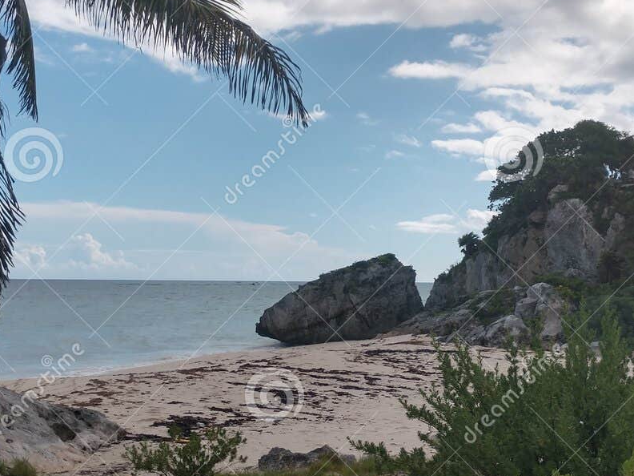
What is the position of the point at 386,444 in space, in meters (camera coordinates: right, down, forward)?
(1.04, 3.08, 10.66)

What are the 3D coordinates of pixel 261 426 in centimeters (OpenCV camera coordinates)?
(-102, 353, 1357)

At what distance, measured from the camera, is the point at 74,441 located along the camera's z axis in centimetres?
1159

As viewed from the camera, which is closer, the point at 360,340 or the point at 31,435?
the point at 31,435

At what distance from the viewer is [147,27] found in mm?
8038

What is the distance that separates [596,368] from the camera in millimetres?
4600

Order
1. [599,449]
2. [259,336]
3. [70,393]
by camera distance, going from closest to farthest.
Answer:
[599,449] < [70,393] < [259,336]

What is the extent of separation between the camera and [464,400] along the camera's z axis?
4871mm

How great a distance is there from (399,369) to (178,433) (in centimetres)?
1062

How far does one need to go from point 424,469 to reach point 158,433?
904 cm

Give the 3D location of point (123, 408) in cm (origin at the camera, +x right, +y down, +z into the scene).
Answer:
(-400, 358, 1555)

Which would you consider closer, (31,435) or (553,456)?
(553,456)

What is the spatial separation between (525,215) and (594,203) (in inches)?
176

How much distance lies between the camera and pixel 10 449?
1017cm

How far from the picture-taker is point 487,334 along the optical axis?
27116 millimetres

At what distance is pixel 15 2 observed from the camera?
27.2 ft

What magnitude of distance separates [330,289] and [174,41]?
3233 cm

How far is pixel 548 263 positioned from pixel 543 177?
551 cm

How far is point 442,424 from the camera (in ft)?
15.8

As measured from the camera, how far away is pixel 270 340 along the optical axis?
1670 inches

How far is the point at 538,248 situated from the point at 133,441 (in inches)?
1181

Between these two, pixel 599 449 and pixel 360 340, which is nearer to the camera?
pixel 599 449

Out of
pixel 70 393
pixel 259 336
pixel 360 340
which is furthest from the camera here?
pixel 259 336
